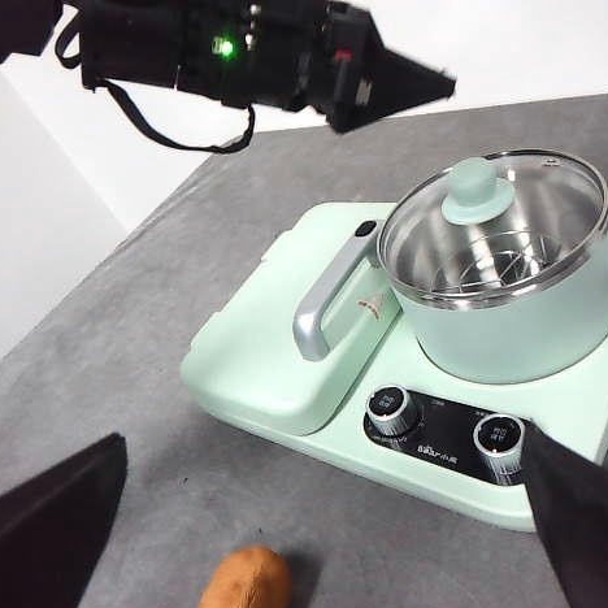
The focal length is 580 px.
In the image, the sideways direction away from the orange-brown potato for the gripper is right.
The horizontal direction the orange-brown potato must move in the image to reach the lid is right.
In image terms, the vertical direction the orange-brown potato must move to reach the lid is up.
